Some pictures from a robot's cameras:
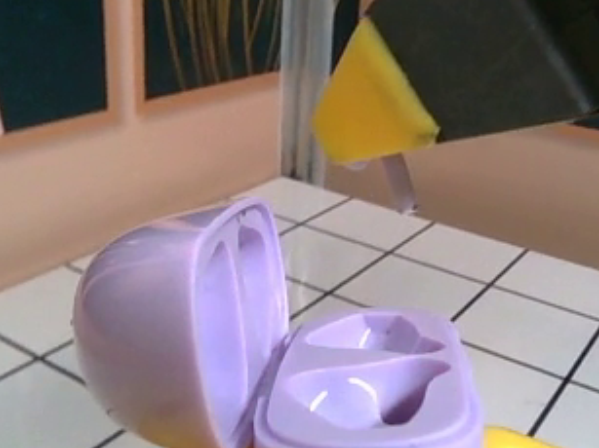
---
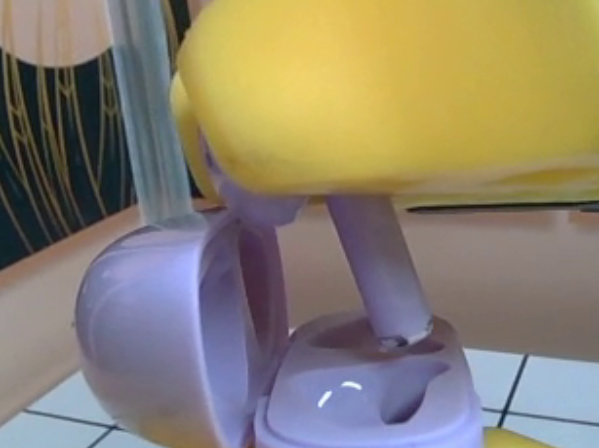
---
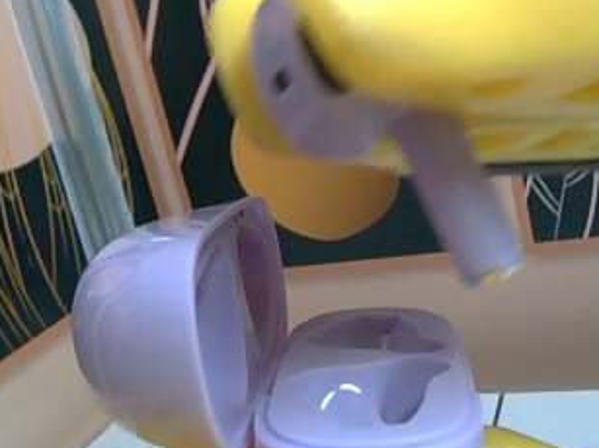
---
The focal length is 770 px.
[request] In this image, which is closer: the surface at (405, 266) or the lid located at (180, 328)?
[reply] The lid located at (180, 328).
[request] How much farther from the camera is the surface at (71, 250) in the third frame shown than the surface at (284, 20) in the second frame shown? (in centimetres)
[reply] 77.7cm.
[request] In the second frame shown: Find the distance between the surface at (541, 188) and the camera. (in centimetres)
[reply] 7.8cm.
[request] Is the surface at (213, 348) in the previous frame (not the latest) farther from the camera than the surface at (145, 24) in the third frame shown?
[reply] No.
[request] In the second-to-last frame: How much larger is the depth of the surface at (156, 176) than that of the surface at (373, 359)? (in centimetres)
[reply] 78.9cm.
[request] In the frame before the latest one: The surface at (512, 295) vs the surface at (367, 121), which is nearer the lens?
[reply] The surface at (367, 121).
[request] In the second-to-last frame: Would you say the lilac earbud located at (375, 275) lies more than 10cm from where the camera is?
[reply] No.
